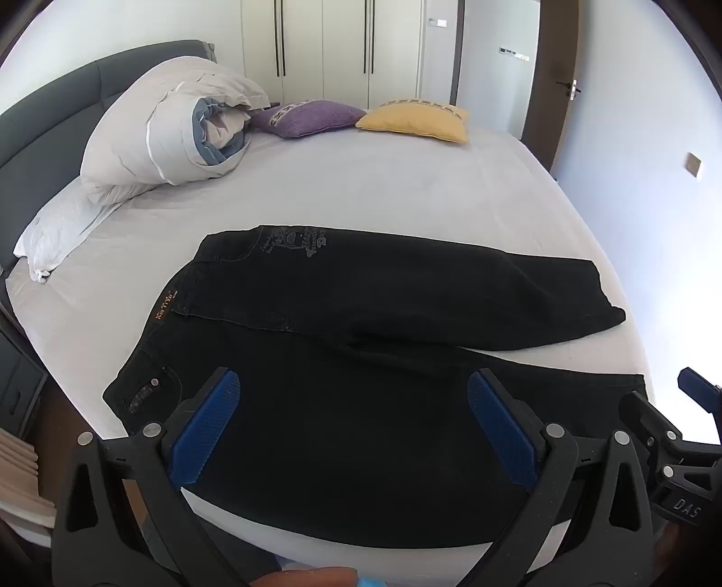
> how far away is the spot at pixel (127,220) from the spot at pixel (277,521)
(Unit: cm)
80.9 cm
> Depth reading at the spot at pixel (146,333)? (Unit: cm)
32.0 cm
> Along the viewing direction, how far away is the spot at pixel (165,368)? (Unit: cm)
28.8 cm
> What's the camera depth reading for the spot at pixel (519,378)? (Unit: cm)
28.7 cm
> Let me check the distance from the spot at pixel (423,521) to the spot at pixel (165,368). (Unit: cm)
33.9 cm
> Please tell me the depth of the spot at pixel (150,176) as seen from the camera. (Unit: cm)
56.1 cm
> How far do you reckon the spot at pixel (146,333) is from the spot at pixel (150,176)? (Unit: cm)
51.8 cm
